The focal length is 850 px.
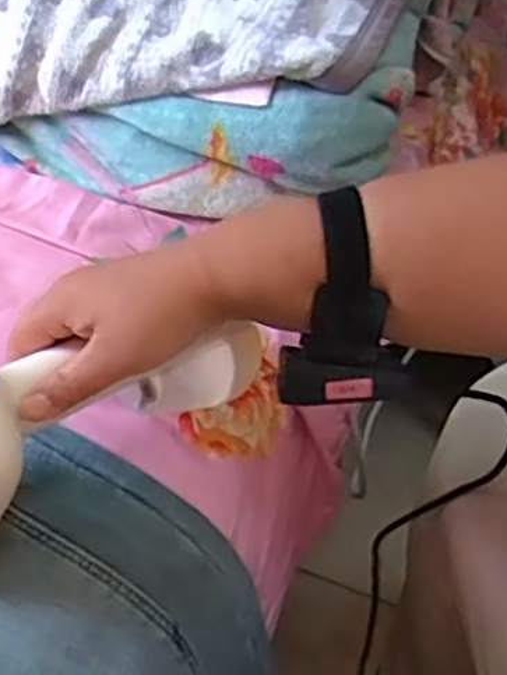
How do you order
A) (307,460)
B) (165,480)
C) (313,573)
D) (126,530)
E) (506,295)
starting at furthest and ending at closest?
(313,573), (307,460), (165,480), (126,530), (506,295)

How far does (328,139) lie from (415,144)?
0.238 m

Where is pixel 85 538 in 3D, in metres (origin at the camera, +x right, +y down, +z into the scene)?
(-0.096, 0.115, 0.481)

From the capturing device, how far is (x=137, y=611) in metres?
0.467

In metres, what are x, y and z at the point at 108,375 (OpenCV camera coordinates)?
(-0.074, 0.019, 0.426)

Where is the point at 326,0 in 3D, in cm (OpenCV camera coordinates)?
(5.5, -25.9, 65.4)

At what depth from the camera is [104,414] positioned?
536mm

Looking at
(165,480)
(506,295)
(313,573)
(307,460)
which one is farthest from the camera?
(313,573)

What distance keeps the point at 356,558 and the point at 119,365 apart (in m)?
0.761

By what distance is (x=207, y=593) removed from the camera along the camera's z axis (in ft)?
1.653

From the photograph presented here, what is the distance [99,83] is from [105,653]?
1.369 feet

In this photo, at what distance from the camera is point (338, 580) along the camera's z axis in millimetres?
1118

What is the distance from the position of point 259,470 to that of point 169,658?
0.165 meters

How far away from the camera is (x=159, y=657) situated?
0.462 m

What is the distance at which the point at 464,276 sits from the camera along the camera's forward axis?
420mm

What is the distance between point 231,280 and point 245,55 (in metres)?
0.258

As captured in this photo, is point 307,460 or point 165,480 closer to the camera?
point 165,480

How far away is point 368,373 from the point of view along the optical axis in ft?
1.541

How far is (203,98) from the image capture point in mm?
635

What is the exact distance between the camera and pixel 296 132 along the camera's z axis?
626 millimetres

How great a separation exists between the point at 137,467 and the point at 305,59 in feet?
1.013

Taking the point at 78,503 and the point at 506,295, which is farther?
the point at 78,503

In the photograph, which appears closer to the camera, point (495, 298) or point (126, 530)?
point (495, 298)
